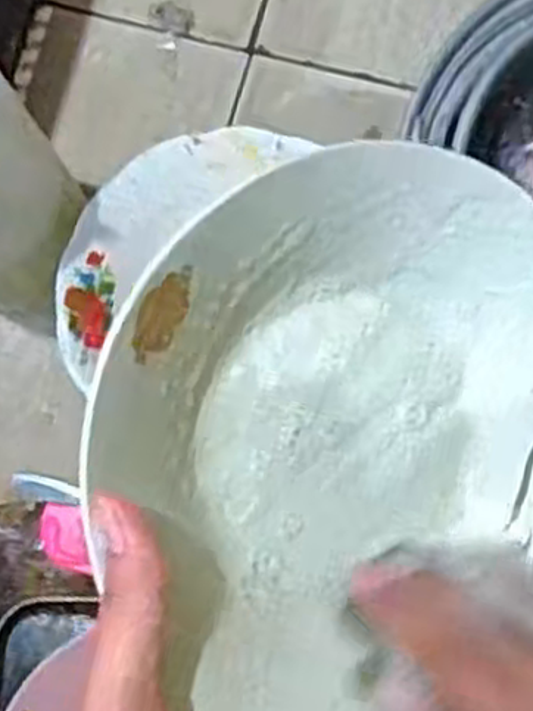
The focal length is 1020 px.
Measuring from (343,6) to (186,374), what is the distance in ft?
1.73

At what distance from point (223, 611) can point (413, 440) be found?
0.09 m

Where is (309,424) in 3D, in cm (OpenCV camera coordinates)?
(1.5, 2.4, 34.9)

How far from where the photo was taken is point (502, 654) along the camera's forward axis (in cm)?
31.8

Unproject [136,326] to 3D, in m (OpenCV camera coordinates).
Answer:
(-0.037, -0.008, 0.290)

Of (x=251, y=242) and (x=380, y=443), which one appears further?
(x=380, y=443)

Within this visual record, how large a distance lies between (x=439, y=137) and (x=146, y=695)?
31.5cm

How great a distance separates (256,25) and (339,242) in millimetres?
476

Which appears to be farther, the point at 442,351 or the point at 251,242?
the point at 442,351

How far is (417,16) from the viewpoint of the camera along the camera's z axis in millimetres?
754

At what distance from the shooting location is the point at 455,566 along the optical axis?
34.8 centimetres

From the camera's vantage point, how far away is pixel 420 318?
361mm

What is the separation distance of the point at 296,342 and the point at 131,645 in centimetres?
11.8

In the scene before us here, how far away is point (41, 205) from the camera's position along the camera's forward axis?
62.5 centimetres

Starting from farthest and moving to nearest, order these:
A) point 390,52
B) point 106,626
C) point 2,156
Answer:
point 390,52 > point 2,156 > point 106,626

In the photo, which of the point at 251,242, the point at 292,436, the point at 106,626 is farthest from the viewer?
the point at 292,436

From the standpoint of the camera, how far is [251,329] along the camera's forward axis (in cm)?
33.9

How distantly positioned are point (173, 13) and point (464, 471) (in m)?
0.51

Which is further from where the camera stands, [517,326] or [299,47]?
[299,47]

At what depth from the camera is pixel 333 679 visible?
33.4cm

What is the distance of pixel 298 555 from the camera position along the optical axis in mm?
349

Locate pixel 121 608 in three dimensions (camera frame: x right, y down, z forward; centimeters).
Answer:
(-3.9, 6.9, 27.8)

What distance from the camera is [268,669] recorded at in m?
0.33
